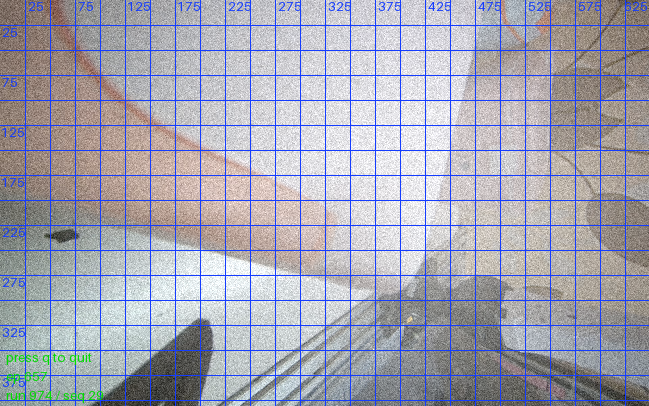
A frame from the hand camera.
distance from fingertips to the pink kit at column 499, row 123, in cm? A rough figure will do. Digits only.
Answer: 36
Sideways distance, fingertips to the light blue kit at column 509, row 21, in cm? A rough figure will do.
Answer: right 21
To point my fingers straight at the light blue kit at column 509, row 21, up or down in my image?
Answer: up
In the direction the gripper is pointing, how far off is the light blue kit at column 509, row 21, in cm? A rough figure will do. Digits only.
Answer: 25
